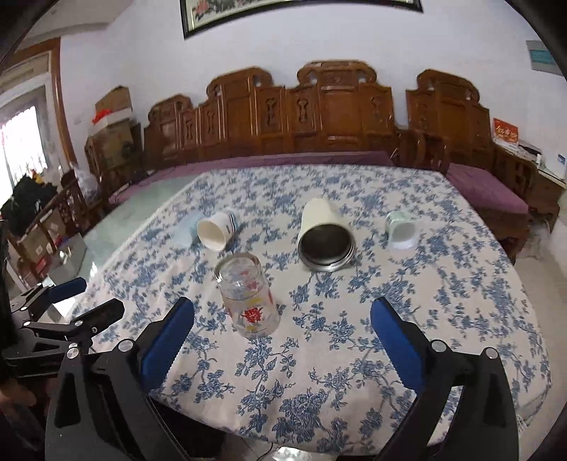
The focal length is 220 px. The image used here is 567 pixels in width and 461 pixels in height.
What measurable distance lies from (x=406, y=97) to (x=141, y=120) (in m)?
2.308

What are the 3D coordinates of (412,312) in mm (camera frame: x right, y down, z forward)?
(185, 104, 259)

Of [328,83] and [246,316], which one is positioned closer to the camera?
[246,316]

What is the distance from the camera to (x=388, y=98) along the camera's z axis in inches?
41.32

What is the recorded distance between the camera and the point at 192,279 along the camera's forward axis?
0.371m

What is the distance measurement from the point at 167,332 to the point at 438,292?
1.171 ft

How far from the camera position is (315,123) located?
1.257 meters

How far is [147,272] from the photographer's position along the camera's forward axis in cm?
40.1

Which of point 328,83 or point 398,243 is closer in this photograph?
point 398,243

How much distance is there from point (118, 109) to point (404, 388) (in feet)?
8.337

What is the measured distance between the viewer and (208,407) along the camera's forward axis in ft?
0.621

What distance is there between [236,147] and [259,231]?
1.207 meters

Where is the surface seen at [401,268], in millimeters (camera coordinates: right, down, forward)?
(201, 49, 329)

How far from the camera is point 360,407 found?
17.4 centimetres

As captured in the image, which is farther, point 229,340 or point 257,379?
point 229,340

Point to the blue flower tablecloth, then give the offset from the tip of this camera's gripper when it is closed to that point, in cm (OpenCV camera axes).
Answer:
(354,354), offset (8.7, 10.4, 10.0)

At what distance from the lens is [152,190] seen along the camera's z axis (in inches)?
34.62

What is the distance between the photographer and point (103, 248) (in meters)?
0.520

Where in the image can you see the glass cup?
(248, 296)
